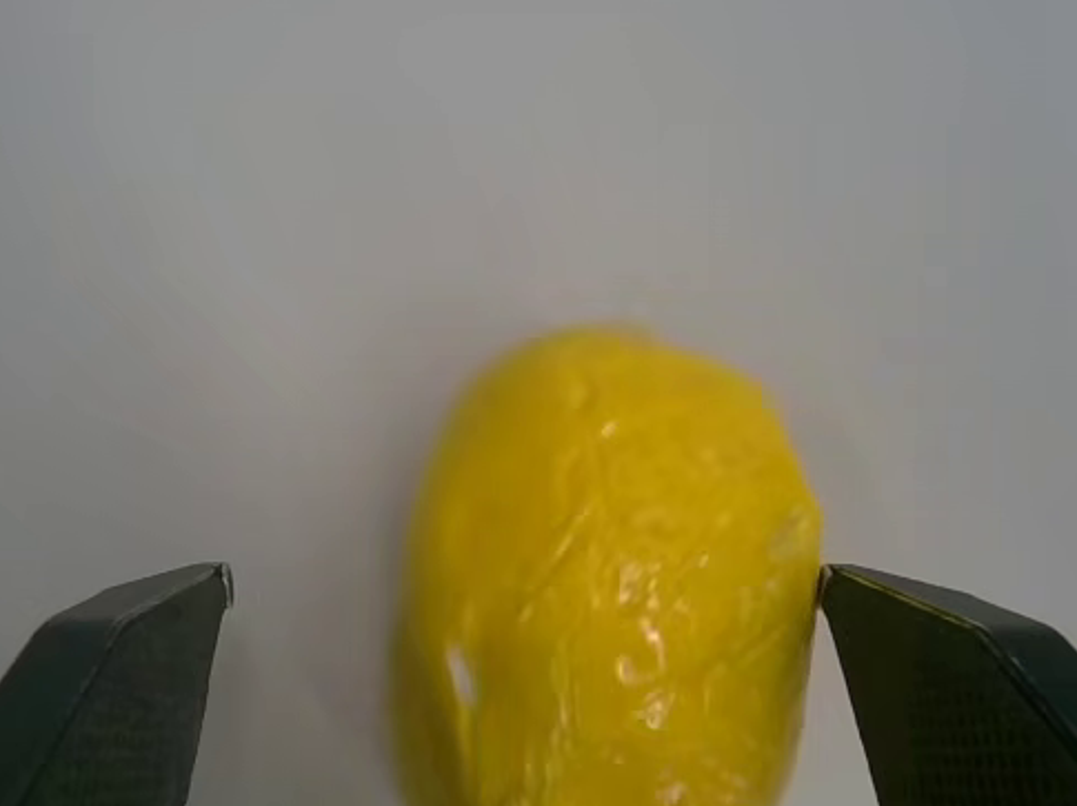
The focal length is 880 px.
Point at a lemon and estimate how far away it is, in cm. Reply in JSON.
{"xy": [602, 642], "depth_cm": 8.2}
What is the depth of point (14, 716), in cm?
6.4
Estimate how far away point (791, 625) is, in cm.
9.2
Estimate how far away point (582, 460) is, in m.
0.087
